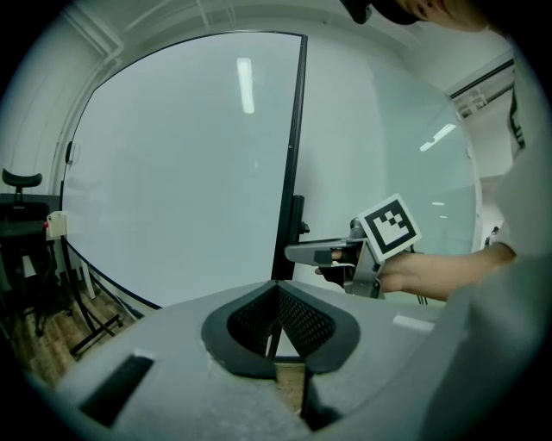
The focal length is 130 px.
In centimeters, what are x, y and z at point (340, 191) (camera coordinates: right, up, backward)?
(32.3, 14.0, -61.9)

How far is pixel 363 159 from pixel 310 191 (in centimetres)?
37.0

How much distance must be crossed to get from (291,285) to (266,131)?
0.830 feet

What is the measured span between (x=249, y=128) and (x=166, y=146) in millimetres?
186

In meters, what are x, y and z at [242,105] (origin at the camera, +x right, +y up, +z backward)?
(-0.069, 0.232, -0.211)

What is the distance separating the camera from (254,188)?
227 mm

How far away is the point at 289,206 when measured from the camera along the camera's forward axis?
22.7cm

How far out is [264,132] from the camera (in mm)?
218

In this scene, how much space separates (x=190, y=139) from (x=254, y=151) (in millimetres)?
140

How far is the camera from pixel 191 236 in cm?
22.9

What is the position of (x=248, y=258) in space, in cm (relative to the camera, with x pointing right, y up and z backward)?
(-5.3, -7.6, -23.7)

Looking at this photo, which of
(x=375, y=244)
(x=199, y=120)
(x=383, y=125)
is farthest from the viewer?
(x=383, y=125)

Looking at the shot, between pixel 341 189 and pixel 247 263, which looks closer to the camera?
pixel 247 263

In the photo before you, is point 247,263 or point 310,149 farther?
point 310,149

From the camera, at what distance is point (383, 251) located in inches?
4.96

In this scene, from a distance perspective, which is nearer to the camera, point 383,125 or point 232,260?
point 232,260

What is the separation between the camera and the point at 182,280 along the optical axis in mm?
234

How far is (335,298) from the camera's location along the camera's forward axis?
6.9 centimetres

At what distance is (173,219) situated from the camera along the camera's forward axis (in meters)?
0.224

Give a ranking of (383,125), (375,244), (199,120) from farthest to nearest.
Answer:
(383,125) > (199,120) > (375,244)

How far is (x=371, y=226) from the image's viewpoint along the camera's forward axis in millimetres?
140

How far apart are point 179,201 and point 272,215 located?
0.188 m

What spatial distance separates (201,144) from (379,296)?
1.335 feet
